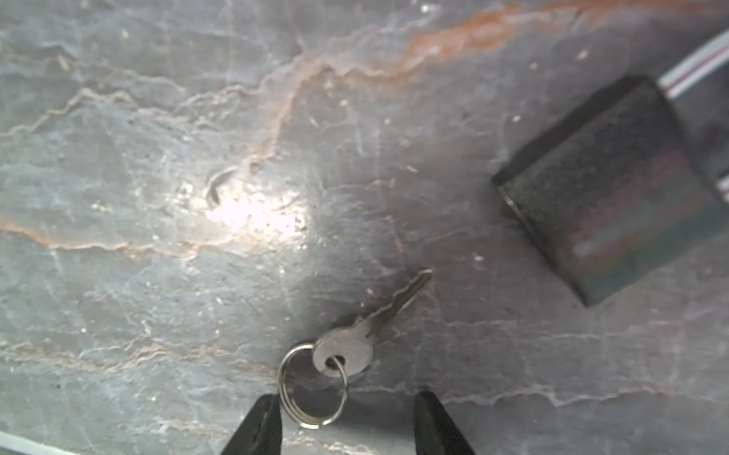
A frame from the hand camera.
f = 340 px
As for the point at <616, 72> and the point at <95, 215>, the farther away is the point at <95, 215>.
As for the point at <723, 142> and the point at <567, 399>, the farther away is the point at <567, 399>.
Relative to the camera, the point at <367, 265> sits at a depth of 8.4 cm.
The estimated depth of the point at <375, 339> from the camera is 9.0 cm.
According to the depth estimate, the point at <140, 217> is 8.5 cm from the camera.
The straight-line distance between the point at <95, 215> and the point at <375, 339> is 8.1 cm.
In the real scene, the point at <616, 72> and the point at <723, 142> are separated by 2.5 cm, point to point.
